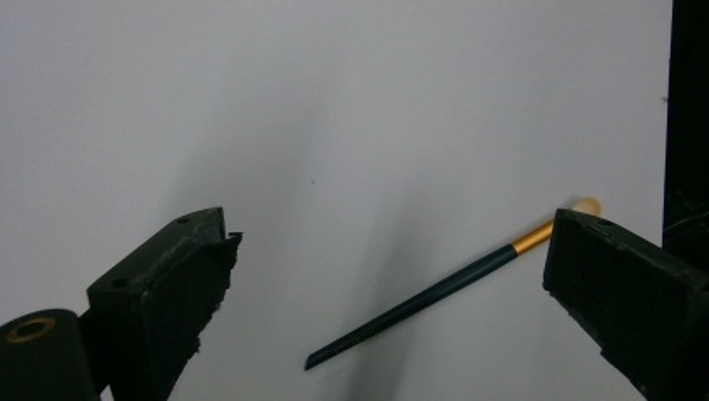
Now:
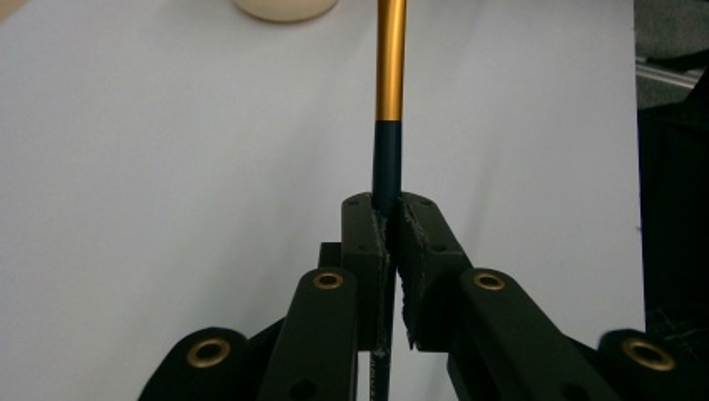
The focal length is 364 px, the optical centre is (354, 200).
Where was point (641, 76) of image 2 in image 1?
out of view
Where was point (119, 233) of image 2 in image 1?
[95, 145]
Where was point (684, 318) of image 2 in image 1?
[703, 196]
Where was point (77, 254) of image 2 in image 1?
[55, 171]
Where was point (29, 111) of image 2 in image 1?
out of view
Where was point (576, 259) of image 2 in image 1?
[592, 136]
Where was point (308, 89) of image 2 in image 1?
out of view
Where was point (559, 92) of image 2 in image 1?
out of view
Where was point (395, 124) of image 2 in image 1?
moved
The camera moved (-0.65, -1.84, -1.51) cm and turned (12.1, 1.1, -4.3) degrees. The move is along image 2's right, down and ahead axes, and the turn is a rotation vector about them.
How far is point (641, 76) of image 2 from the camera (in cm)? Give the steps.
In image 1: out of view, so can't triangulate
Depth ≈ 122.4 cm
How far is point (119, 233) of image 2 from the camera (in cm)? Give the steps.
In image 1: (95, 145)
Lens distortion: small
Corrected for the turn = (95, 145) rotated by (-12.1, -1.1, 4.3) degrees = (90, 203)
Parallax in y = 203 - 233 = -30 px
Pixels from centre = 203 - 200 = 3 px
Depth = (focal length · move down - pixels from centre · move ahead) / parallax = (364 · (-1.84) - 3 · (-1.51)) / (-30) = (-669.76 - (-4.53)) / (-30) = -665.23 / (-30) = 22.2 cm
